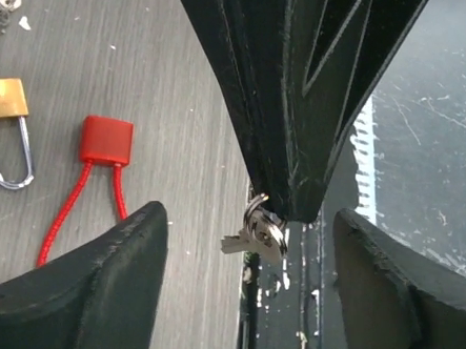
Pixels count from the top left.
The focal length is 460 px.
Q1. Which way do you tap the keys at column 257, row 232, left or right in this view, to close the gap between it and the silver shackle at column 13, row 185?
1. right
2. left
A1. 2

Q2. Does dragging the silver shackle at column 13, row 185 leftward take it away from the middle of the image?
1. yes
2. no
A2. 1

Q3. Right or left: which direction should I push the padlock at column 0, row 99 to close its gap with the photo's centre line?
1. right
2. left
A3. 1

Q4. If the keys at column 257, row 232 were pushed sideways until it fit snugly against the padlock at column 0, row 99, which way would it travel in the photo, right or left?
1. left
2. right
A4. 1

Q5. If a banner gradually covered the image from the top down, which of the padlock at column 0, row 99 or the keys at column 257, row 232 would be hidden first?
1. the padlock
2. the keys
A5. 1

